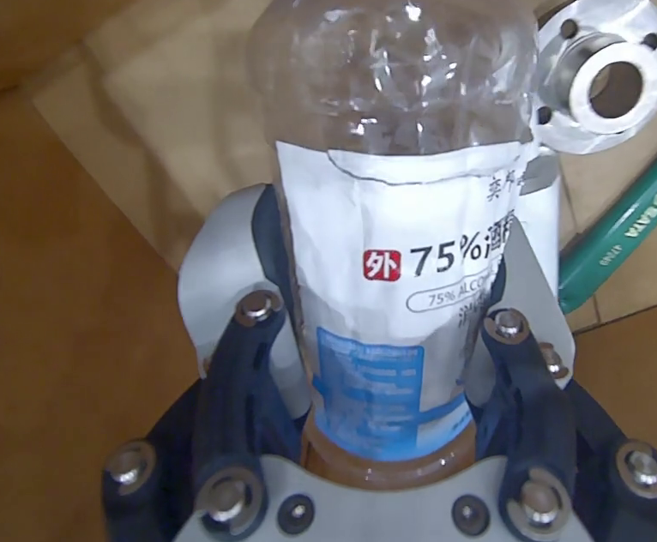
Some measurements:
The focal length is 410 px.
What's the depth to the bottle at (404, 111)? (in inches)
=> The camera is 2.8 in from the bottle at (404, 111).
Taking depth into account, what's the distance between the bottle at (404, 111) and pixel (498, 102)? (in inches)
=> Close to 0.8 in.
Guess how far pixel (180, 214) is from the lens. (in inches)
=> The depth is 7.3 in.
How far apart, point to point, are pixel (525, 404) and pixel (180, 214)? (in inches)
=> Straight line: 6.2 in.
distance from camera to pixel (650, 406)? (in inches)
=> Looks like 6.3 in.
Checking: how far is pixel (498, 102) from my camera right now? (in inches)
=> It's 3.0 in away.
